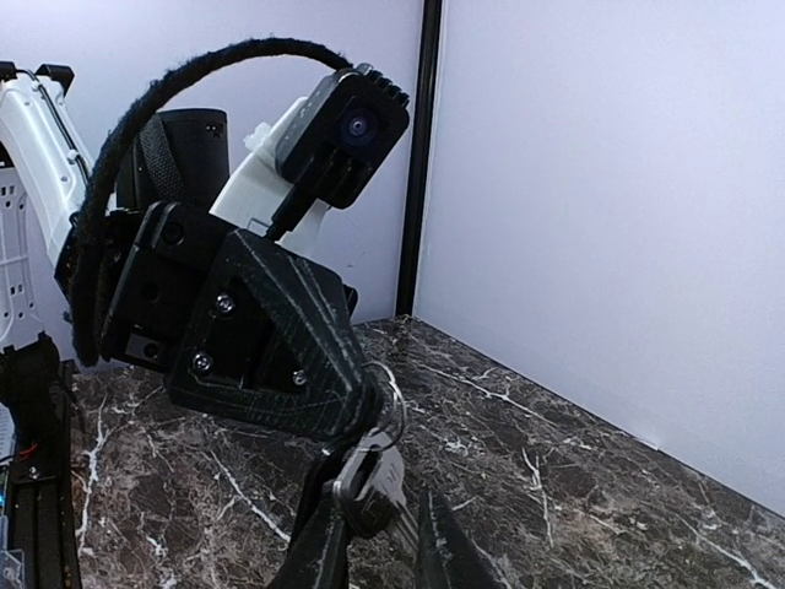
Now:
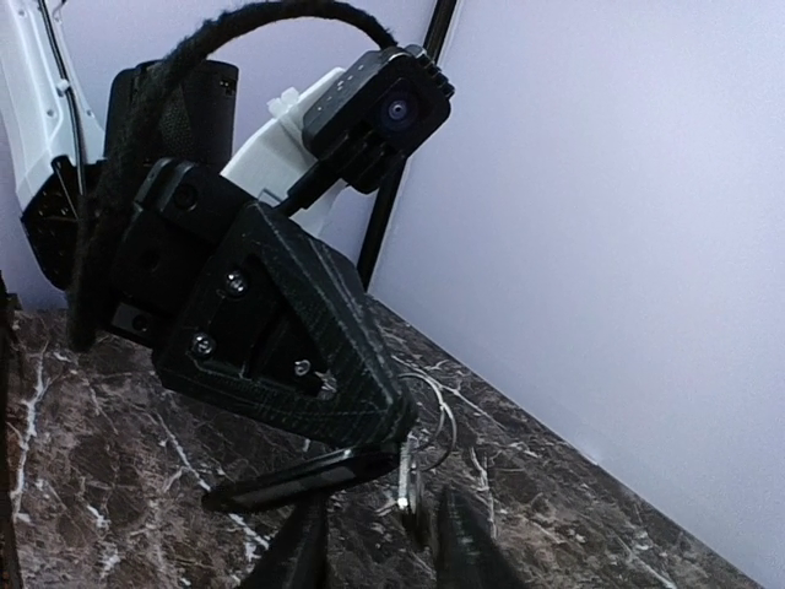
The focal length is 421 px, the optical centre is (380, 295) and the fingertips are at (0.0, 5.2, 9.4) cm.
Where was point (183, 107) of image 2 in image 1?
[169, 154]
